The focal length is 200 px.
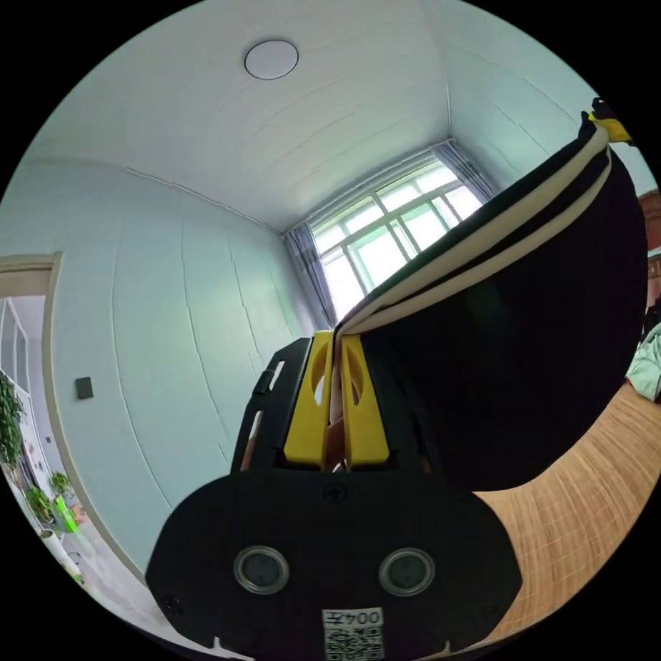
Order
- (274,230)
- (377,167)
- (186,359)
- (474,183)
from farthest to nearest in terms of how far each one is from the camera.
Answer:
(274,230) > (377,167) > (474,183) > (186,359)

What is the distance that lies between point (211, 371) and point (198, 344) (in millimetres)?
244

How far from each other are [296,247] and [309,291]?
81.9 centimetres

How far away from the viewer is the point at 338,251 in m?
3.143

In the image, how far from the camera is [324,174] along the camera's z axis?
2.408m

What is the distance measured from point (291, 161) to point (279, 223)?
3.694 feet

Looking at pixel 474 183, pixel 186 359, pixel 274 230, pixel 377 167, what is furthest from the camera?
pixel 274 230

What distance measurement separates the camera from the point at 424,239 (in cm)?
253.5

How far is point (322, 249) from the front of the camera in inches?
127.17

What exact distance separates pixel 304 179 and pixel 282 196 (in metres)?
0.403

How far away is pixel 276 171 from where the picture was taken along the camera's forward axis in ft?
6.919

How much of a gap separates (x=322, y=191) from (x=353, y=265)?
1.290 metres

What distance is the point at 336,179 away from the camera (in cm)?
257.2

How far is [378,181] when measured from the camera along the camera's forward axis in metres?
2.641

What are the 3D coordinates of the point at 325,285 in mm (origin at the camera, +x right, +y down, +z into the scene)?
(-78, -702, 3097)

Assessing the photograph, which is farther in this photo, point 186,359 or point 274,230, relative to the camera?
point 274,230

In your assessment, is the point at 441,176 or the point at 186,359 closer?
the point at 186,359

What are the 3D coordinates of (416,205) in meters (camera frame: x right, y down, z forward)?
(1.285, -1.882, 2.528)

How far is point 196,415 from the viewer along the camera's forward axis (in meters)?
1.160

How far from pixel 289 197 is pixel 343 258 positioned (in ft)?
4.194

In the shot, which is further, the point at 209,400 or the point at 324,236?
the point at 324,236

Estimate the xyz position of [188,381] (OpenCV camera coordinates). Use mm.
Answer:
(-1027, 362, 1213)

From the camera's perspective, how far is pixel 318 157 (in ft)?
6.909
